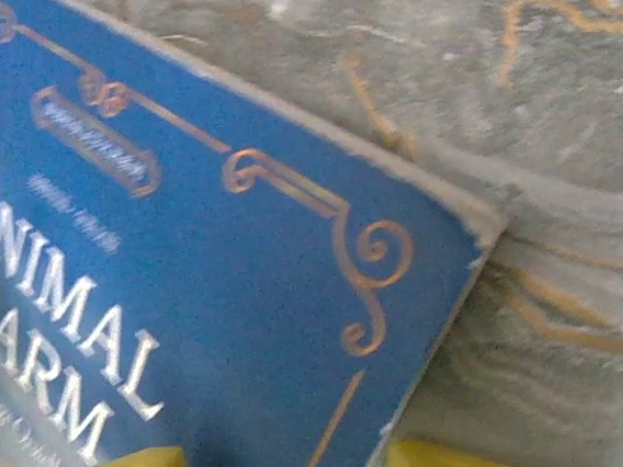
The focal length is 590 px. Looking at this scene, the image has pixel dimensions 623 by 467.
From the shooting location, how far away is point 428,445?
8.8 cm

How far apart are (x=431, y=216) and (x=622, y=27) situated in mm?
33

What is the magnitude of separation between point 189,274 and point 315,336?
25mm

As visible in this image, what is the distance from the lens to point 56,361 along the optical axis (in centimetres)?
11.5

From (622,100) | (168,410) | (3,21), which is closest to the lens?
(622,100)

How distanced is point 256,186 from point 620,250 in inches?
2.00

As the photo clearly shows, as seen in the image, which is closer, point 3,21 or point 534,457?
point 534,457

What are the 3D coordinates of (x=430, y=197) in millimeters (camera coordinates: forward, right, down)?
(78, 15, -5)

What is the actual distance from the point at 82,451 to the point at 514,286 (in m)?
0.085

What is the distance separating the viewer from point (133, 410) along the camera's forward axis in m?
0.103

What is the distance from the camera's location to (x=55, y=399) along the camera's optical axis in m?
0.115

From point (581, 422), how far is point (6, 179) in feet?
0.378

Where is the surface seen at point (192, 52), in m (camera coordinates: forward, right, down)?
(0.112, -0.023, -0.035)

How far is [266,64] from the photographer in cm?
10.4

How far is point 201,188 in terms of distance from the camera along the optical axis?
0.095 metres

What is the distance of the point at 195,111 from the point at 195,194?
1.4cm

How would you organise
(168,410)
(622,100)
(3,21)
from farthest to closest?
(3,21) → (168,410) → (622,100)

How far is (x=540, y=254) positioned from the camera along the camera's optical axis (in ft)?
0.270

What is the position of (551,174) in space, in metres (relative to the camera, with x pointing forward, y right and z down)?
(0.081, 0.032, -0.008)

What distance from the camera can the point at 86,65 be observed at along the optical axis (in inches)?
4.28

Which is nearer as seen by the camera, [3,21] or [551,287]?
[551,287]

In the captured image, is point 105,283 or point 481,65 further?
point 105,283

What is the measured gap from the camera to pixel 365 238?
82 millimetres
